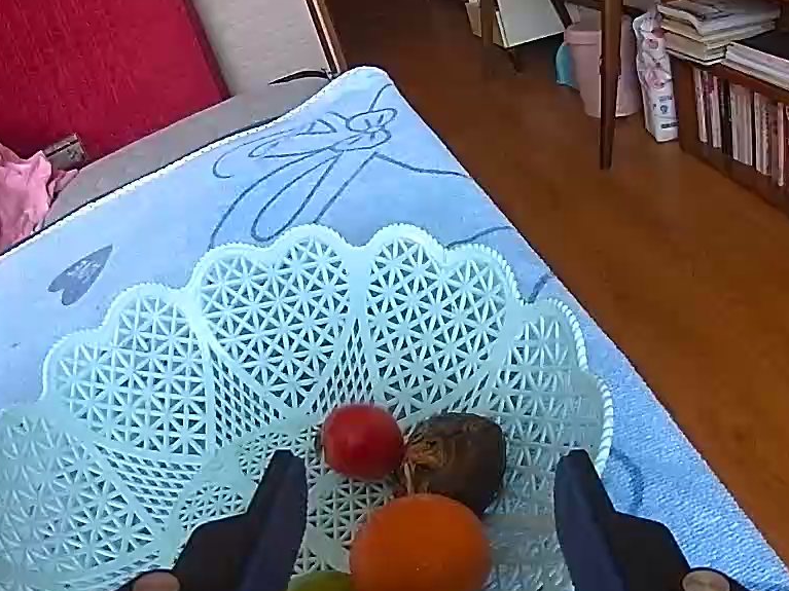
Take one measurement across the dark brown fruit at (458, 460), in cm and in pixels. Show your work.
Actual span ≈ 3.3 cm
Opposite edges: (402, 448), (505, 471)
Apparent span = √((505 − 402)² + (471 − 448)²) = 106 px
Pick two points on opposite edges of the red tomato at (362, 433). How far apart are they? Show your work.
Actual span ≈ 2.6 cm
Opposite edges: (362, 403), (362, 481)
Apparent span = 481 − 403 = 78 px
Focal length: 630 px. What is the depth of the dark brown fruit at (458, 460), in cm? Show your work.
Distance from the camera = focal length × actual span / apparent span = 630 × 3.3 / 106 = 19.6 cm
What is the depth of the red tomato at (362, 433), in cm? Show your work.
Distance from the camera = focal length × actual span / apparent span = 630 × 2.6 / 78 = 21.0 cm
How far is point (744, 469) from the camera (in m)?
0.91
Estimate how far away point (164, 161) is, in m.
1.82
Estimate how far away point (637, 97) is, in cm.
196.3
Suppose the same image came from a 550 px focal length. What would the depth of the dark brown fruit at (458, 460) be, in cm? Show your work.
Distance from the camera = focal length × actual span / apparent span = 550 × 3.3 / 106 = 17.1 cm
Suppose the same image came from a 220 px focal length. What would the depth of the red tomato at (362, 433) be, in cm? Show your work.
Distance from the camera = focal length × actual span / apparent span = 220 × 2.6 / 78 = 7.3 cm
